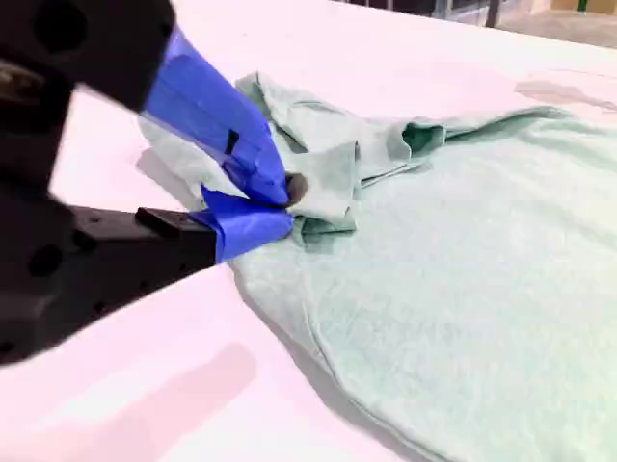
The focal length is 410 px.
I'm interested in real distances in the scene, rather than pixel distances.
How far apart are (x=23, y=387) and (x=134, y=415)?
0.135ft

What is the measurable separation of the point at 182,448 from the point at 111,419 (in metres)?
0.026

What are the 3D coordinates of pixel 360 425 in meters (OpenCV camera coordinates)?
(0.009, 0.068, 0.127)

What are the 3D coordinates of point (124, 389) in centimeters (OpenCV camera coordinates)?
(-6.7, 6.0, 13.8)

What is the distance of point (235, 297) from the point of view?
17.1cm

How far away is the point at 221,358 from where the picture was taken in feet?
0.482

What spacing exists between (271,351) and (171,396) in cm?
3.4

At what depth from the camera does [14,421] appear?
130mm

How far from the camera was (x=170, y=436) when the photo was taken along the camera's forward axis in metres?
0.125

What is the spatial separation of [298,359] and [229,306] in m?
0.039

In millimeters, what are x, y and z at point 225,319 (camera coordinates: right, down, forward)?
(-41, 41, 161)

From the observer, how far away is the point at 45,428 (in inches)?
5.04

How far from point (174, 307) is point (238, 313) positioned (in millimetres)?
26

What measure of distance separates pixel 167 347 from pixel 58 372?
1.36 inches

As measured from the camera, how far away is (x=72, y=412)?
5.20 inches

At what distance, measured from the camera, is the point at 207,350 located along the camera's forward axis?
0.150 meters

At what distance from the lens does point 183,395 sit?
13.6cm

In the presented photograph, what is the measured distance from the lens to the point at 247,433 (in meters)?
0.126
